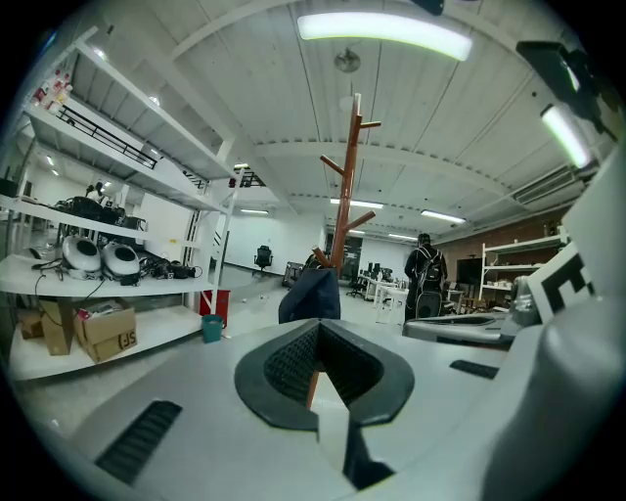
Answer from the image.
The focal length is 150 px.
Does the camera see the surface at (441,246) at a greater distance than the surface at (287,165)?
yes
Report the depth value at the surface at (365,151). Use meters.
1.90 m
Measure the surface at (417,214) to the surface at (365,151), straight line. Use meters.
2.74 m
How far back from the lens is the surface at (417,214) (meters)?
3.59 m
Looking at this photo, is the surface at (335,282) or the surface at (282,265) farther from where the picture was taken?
the surface at (282,265)
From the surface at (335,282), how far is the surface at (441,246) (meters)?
6.60 m
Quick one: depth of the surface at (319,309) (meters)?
0.29 m
